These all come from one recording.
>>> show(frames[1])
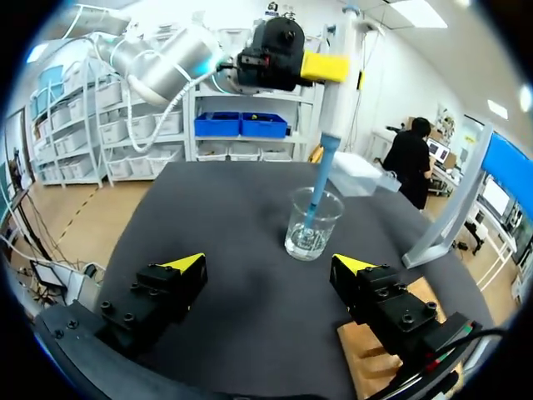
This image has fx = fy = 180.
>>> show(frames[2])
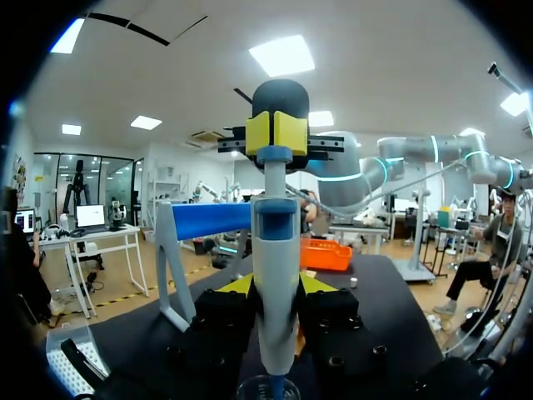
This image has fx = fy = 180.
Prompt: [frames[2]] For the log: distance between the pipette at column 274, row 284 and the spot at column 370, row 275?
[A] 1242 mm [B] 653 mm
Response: B

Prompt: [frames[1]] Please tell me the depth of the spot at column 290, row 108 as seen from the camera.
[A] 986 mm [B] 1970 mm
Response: B

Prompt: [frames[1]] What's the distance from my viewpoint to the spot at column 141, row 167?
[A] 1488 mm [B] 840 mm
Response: A

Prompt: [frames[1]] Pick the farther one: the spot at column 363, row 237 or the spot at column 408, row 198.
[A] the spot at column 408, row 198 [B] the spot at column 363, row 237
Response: A

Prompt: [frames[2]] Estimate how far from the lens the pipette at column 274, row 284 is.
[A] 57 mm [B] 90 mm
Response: B

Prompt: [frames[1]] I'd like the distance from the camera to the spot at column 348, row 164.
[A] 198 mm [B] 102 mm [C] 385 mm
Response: C

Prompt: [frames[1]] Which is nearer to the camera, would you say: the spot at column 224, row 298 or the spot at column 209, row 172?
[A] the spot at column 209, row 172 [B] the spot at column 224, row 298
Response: B

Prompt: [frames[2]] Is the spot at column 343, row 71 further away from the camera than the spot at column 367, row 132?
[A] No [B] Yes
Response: A

